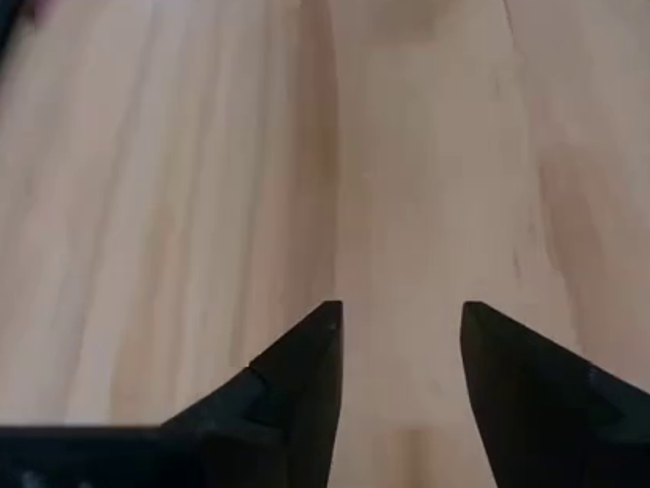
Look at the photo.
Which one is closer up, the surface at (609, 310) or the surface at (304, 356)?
the surface at (304, 356)
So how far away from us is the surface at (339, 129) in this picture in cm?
30.8 cm
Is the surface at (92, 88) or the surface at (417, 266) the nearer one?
the surface at (417, 266)
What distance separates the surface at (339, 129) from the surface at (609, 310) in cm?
17.9 cm
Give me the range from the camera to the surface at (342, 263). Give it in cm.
26.8 cm
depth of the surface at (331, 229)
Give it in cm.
27.9 cm
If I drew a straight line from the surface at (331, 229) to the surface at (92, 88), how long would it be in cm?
22.5 cm
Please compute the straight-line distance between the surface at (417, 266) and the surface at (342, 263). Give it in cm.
4.0 cm
